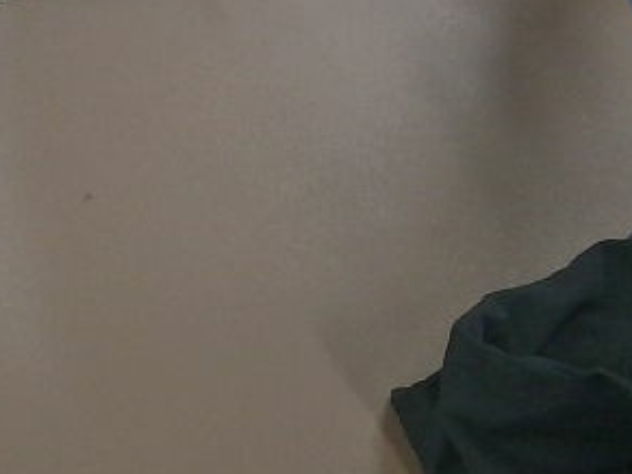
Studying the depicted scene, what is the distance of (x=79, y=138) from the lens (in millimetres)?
427

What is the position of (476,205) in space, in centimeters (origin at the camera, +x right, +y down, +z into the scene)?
(6.7, -1.3, 43.5)

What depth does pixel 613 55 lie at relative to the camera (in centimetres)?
48.7

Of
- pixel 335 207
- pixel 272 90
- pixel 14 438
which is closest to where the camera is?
pixel 14 438

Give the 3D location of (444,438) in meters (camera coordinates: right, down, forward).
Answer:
(0.047, 0.074, 0.374)

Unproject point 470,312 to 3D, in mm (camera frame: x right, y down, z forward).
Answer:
(59, 29, 394)

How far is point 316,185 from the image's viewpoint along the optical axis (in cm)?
42.8

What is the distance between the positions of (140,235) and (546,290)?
163mm

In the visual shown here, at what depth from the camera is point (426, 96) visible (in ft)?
1.512

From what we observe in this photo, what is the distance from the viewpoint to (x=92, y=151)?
424 mm

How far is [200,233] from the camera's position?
40.9 centimetres

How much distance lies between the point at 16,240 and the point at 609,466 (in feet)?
0.798

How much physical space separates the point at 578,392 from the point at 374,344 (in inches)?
3.07

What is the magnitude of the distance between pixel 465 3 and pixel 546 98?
6.3 centimetres

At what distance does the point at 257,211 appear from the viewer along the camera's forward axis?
1.373 feet

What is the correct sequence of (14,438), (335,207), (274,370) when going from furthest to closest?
(335,207), (274,370), (14,438)

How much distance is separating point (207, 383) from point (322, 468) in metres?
0.053

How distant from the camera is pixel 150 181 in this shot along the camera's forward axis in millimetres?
419

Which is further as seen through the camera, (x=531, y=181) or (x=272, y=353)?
(x=531, y=181)

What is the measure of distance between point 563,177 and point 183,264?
171 mm

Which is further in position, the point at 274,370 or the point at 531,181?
the point at 531,181

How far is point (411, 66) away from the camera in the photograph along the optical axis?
0.468 meters

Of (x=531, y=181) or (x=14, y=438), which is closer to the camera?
(x=14, y=438)
